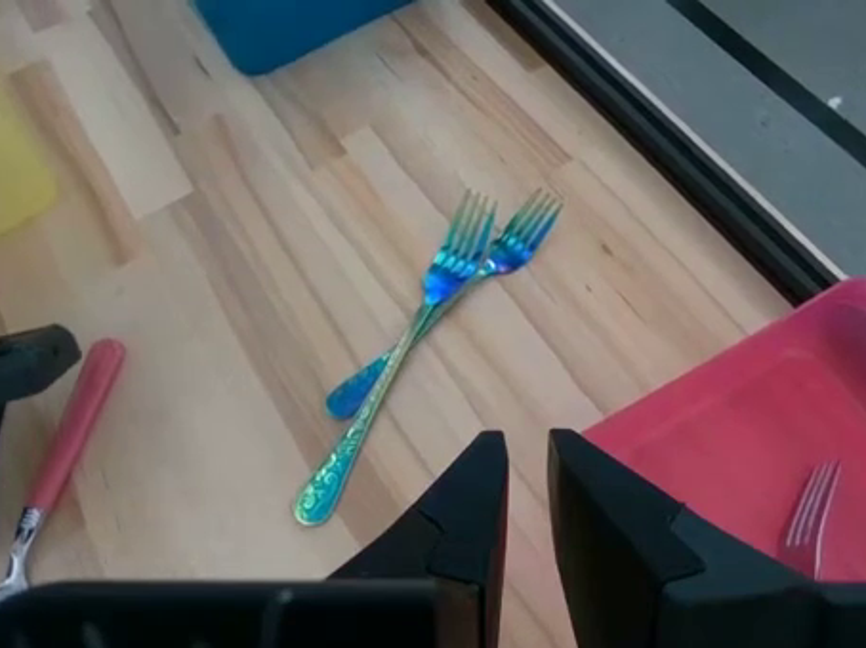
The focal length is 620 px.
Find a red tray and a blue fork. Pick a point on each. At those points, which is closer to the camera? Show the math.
Red tray: at (845, 387), depth ≈ 33.1 cm
Blue fork: at (460, 258), depth ≈ 37.0 cm
Compare the depths: 33.1 < 37.0
Answer: red tray
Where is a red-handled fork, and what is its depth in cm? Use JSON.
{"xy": [804, 540], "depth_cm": 30.1}
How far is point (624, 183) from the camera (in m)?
0.393
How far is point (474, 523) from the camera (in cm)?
7.0
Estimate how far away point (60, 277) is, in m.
0.375
